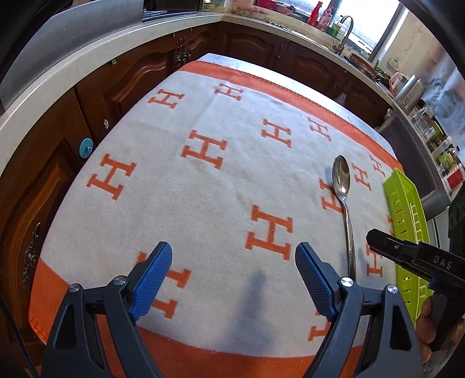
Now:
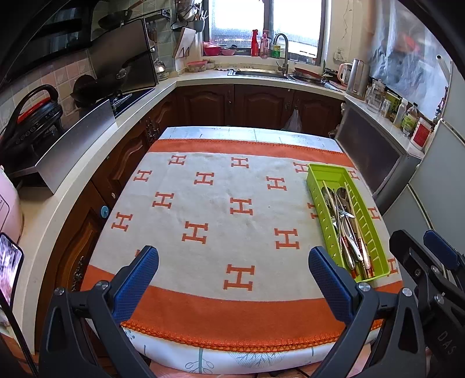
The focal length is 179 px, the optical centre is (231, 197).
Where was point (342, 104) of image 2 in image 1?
[389, 109]
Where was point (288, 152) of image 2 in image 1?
[362, 139]
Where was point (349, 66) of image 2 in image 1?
[404, 78]
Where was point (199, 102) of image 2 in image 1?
[241, 45]
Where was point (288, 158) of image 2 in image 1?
[364, 146]
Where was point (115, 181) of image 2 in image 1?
[114, 103]
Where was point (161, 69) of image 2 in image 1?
[208, 1]
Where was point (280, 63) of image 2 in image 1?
[336, 42]
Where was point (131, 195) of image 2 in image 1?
[140, 124]
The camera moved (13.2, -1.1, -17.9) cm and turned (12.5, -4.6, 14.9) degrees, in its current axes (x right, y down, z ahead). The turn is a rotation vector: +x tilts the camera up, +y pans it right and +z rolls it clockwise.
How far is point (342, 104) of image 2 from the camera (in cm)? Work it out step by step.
In image 1: (389, 109)
Lens distortion: too large to triangulate
Depth ≈ 89.2 cm
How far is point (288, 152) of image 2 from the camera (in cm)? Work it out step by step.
In image 1: (362, 139)
Lens distortion: too large to triangulate
Depth ≈ 51.3 cm
